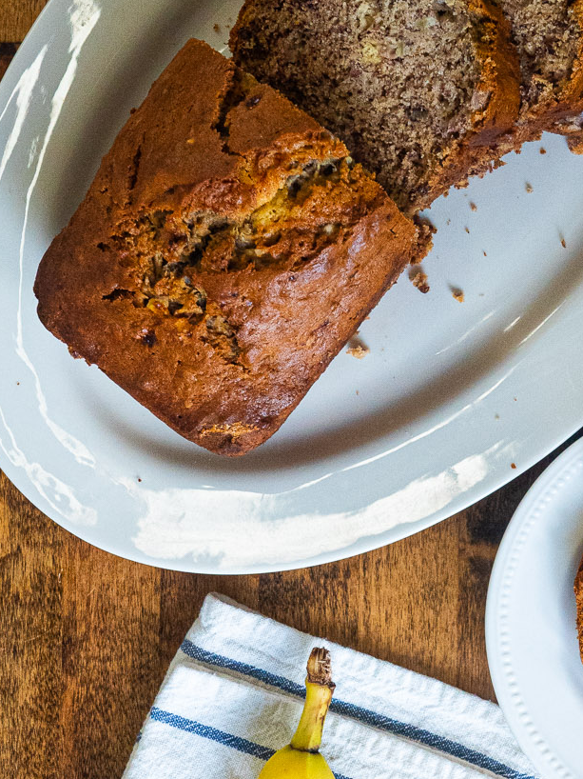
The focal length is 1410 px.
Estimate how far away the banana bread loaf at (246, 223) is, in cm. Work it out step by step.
Edges: (316, 121), (116, 384)
Physical size ≈ 10.4 cm
Size in the image = √((316 - 116)² + (384 - 121)²) = 330 px
Distance = focal length · physical size / size in the image = 1410 · 10.4 / 330 = 44.4 cm
